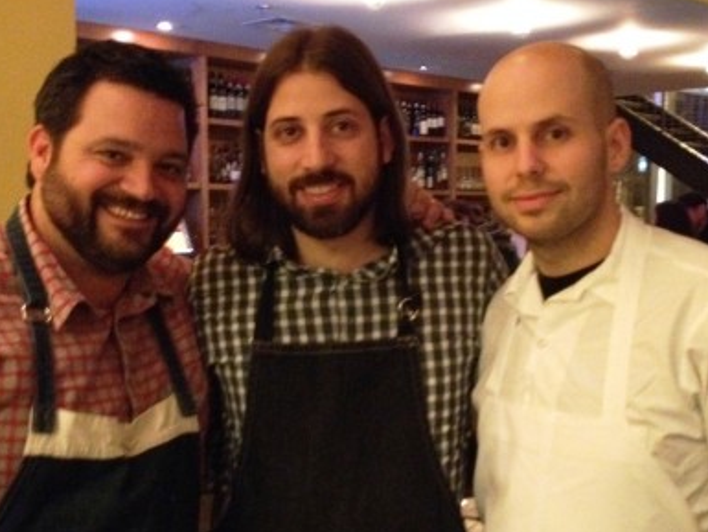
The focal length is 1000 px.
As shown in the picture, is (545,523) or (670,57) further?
(670,57)

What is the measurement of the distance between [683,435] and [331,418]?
52 centimetres

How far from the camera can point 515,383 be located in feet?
4.92

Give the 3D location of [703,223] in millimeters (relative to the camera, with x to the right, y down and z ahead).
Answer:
(2531, -305, 7261)

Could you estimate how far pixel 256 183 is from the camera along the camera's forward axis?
1.79m

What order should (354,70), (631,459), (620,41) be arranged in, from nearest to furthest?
(631,459)
(354,70)
(620,41)

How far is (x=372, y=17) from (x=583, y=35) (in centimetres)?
171

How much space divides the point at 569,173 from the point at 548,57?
0.18 metres

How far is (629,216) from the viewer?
1.54m

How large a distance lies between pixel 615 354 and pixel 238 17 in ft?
16.0

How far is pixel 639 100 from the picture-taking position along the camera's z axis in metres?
11.6

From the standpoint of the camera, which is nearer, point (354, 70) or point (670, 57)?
point (354, 70)

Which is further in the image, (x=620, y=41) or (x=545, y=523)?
(x=620, y=41)

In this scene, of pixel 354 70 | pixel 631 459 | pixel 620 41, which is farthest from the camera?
pixel 620 41

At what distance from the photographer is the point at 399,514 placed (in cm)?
154

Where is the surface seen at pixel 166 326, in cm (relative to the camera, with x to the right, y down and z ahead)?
(-29, 9, 153)

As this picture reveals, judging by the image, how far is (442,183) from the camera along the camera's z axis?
8374 mm

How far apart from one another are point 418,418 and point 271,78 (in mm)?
621

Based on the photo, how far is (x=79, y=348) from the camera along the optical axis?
136 centimetres

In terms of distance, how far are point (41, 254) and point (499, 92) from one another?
712 mm

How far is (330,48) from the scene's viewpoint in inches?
65.9

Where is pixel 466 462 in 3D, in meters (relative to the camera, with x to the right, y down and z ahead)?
(0.19, 0.34, 1.70)

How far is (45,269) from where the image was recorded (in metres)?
1.36
